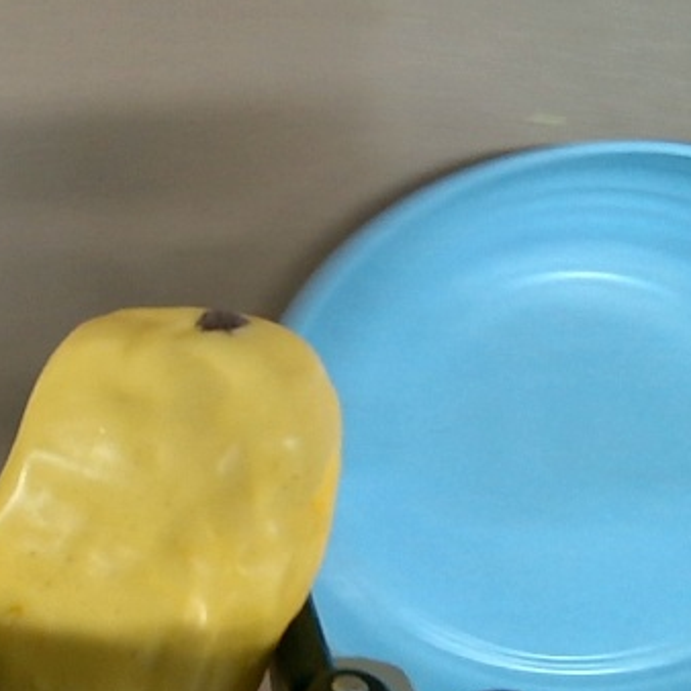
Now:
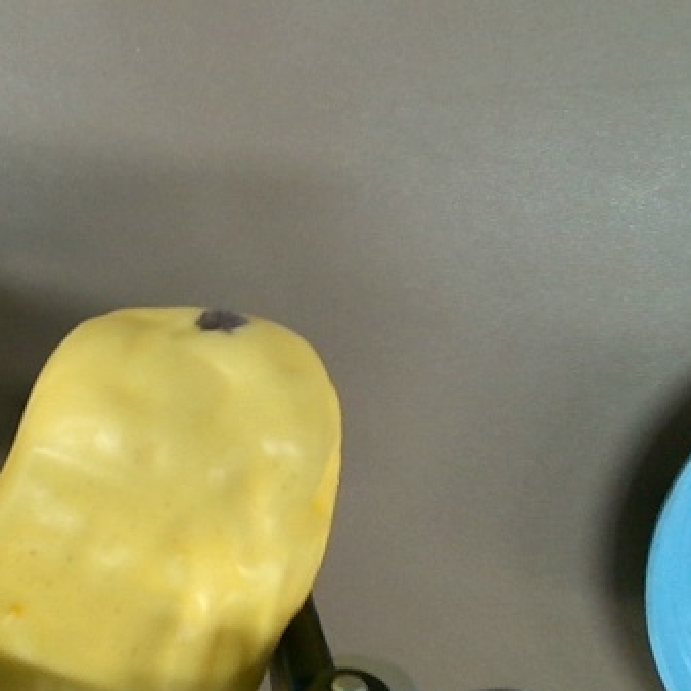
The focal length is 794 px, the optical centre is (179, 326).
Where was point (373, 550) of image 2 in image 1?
hidden
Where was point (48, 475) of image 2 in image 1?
moved
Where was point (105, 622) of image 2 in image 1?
moved
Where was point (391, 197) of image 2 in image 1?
out of view
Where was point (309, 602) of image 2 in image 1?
on the gripper
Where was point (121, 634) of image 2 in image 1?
moved
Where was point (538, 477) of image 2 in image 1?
hidden
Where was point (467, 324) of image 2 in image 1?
[35, 288]
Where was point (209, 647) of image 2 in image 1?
moved
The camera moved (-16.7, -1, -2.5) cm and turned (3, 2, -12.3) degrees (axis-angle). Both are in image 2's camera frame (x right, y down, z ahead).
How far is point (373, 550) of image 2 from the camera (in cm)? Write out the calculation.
In image 1: hidden, so can't triangulate
Depth by eye: about 32.3 cm
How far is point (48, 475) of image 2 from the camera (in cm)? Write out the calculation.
In image 1: it moved, so can't triangulate
Depth by eye: about 12.8 cm
